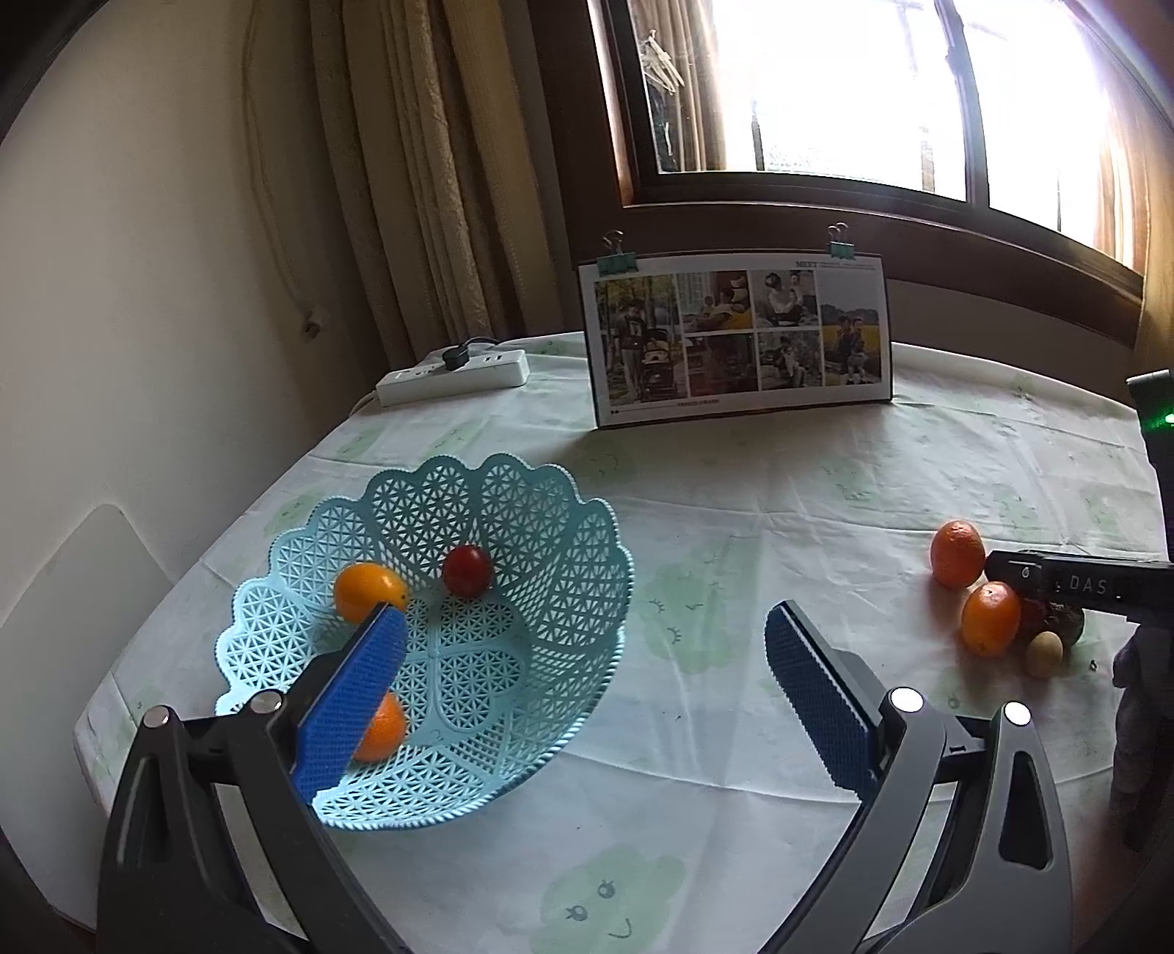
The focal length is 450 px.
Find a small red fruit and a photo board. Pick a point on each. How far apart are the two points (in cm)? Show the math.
Small red fruit: pixel (466, 569), depth ≈ 24.1 cm
Photo board: pixel (741, 337), depth ≈ 35.7 cm
Offset in the image plane ≈ 26.4 cm
Depth offset = 35.7 - 24.1 = 11.6 cm
Distance = √(offset in the image plane² + depth offset²) = √(26.4² + 11.6²) = 28.8 cm
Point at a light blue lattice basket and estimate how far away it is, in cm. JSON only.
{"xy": [513, 646], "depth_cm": 21.8}
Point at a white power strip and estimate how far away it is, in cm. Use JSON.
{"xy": [455, 374], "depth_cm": 49.0}
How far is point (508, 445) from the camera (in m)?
0.385
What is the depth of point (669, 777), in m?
0.154
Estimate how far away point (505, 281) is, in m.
0.749
